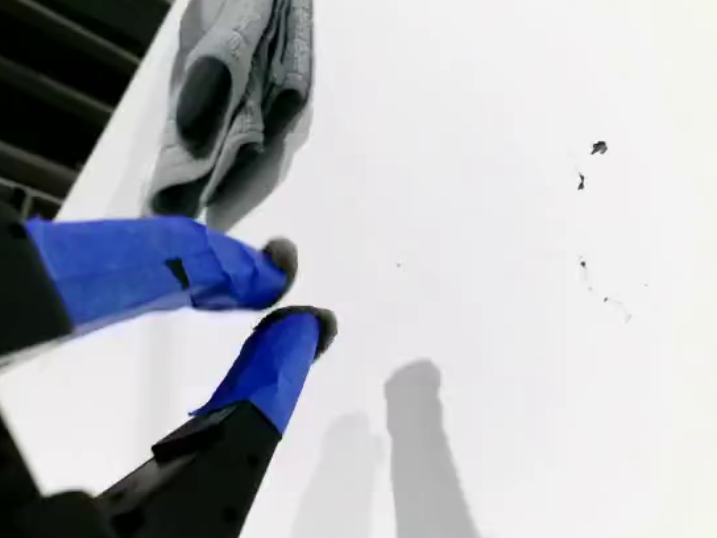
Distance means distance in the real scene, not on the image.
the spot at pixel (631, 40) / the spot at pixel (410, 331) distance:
9.0 cm
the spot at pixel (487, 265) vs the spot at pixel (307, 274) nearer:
The spot at pixel (487, 265)
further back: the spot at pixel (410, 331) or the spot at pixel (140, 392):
The spot at pixel (140, 392)
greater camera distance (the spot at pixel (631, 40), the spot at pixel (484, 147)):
The spot at pixel (484, 147)
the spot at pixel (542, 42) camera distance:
16.1 cm
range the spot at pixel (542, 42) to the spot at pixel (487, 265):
6.3 cm
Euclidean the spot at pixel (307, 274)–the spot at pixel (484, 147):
8.6 cm
